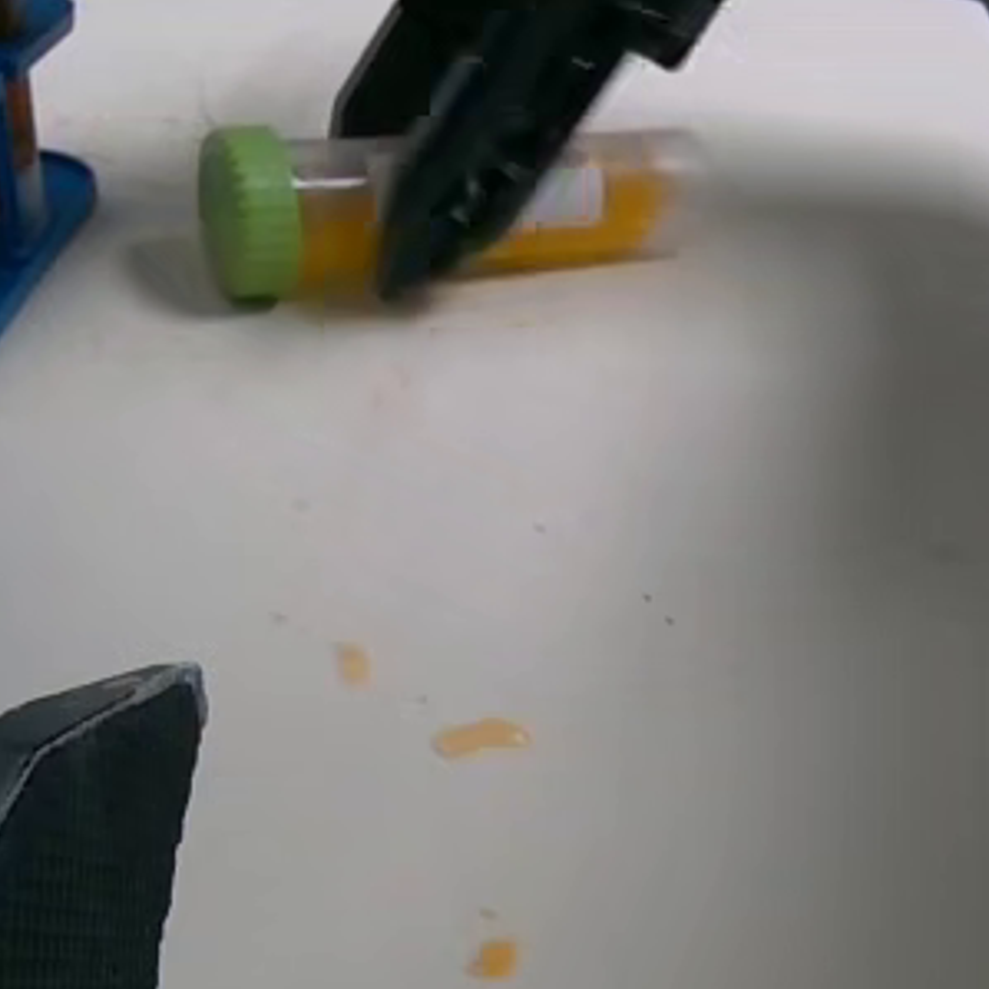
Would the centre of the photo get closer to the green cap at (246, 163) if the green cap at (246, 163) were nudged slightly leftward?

No

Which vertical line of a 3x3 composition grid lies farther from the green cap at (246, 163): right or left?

Right

